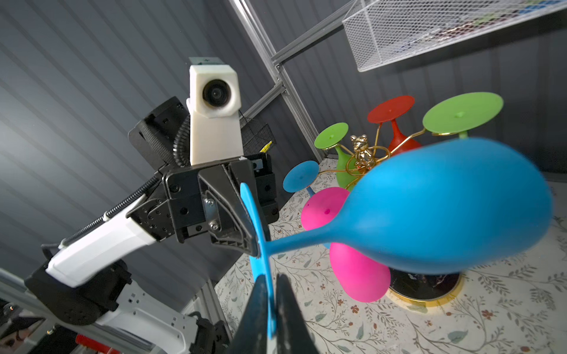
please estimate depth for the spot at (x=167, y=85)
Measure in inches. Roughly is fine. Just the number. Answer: 26
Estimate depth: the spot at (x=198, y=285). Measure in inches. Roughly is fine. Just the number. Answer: 31
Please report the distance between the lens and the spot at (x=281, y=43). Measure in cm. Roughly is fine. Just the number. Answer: 74
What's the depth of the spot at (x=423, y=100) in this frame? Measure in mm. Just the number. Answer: 522
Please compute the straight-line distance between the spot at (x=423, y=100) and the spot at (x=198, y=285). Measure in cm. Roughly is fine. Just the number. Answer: 96
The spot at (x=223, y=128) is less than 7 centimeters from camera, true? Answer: no
